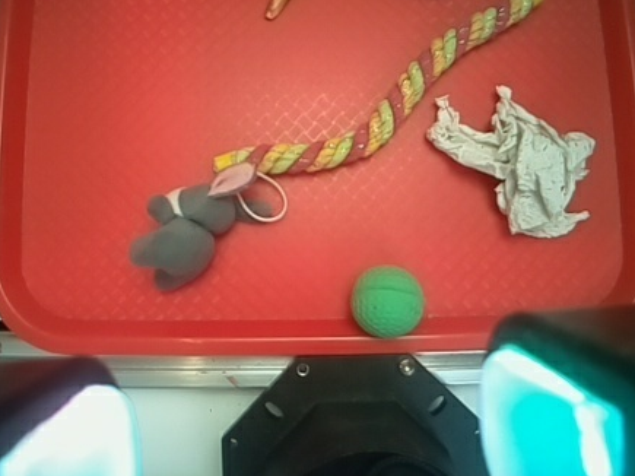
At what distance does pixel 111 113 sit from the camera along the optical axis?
0.29 meters

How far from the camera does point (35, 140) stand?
291 mm

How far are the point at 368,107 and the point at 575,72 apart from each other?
13.4cm

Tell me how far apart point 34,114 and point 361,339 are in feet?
0.80

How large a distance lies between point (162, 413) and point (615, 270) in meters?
0.29

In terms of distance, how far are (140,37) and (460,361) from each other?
0.28 meters

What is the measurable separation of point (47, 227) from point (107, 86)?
95mm

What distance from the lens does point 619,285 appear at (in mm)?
287

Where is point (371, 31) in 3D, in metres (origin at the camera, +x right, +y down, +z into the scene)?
(0.034, -0.128, 0.293)

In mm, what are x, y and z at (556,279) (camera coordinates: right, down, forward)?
(144, 25, 289)

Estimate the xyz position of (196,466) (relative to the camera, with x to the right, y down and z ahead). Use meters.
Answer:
(-0.072, 0.136, 0.286)

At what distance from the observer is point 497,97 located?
0.955 feet

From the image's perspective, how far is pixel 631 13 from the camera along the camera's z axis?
11.11 inches

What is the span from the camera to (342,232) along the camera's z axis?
0.950ft

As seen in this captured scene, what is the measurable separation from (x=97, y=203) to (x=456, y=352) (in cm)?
23.3

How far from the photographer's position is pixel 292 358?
0.921 ft

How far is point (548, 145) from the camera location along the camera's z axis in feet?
0.92

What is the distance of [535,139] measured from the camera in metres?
0.28
